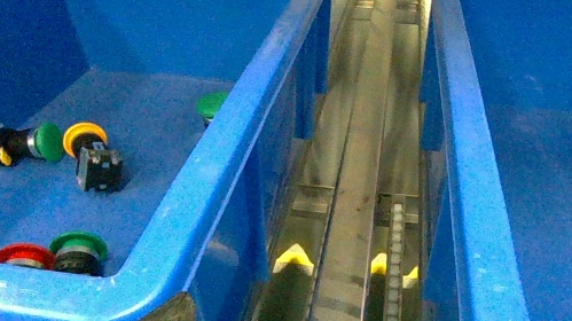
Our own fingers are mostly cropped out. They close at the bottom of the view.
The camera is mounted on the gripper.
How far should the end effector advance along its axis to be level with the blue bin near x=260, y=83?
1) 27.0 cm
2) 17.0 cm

2) 17.0 cm

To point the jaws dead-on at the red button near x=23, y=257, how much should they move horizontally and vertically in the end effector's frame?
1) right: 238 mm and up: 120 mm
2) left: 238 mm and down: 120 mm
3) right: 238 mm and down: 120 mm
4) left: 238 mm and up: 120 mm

2) left: 238 mm and down: 120 mm

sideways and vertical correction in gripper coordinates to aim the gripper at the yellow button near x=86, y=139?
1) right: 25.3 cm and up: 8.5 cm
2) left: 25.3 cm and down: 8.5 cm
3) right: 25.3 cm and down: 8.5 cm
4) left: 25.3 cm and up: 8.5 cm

2) left: 25.3 cm and down: 8.5 cm

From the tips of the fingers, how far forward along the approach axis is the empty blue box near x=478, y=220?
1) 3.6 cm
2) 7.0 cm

2) 7.0 cm

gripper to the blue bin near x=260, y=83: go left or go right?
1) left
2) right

1) left

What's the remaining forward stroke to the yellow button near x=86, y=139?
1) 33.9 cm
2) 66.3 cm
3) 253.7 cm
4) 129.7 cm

1) 33.9 cm

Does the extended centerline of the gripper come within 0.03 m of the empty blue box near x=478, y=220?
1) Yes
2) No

2) No

